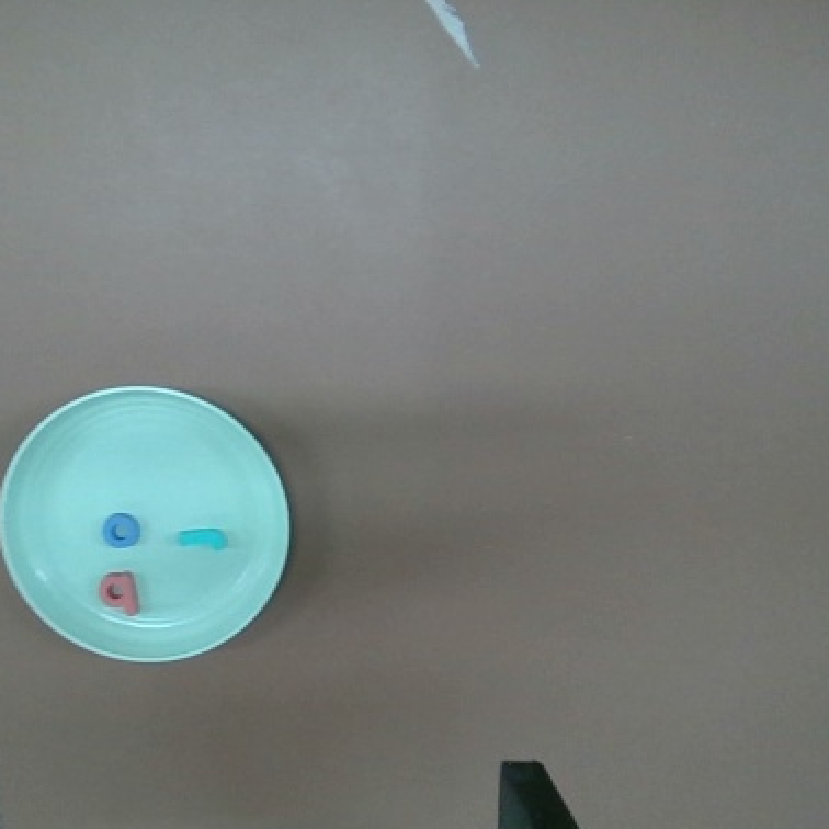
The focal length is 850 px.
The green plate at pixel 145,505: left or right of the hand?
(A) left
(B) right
A

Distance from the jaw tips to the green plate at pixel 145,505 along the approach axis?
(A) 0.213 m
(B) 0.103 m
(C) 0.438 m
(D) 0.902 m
C

